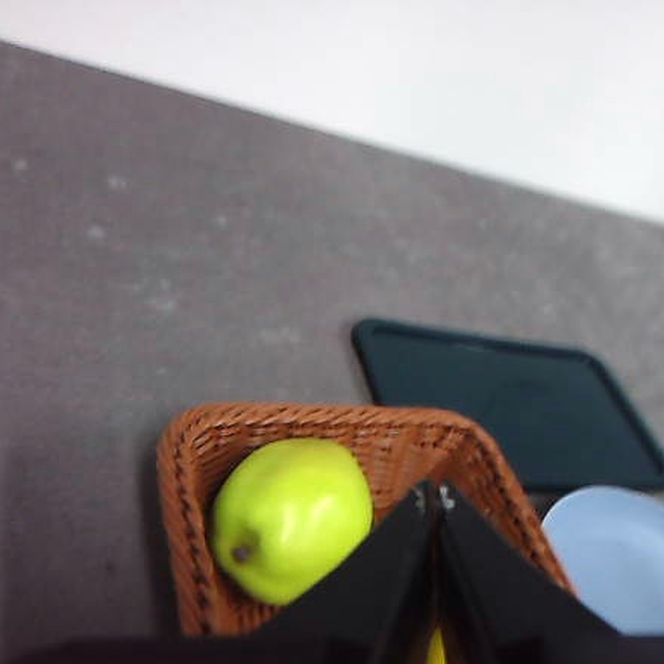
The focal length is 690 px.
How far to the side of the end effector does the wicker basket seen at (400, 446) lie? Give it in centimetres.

Just about 2 cm left.

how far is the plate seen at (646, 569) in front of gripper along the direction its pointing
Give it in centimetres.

It's 30 cm.

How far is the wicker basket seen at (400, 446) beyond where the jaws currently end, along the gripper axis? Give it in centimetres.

Around 25 cm to go.

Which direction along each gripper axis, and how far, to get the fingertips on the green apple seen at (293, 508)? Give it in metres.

It's 0.06 m left, 0.09 m down and 0.14 m forward.

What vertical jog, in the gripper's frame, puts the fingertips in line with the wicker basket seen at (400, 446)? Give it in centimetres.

It's 12 cm down.

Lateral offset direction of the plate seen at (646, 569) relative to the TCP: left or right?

Right!

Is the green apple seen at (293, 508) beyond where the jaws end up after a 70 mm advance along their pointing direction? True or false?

true

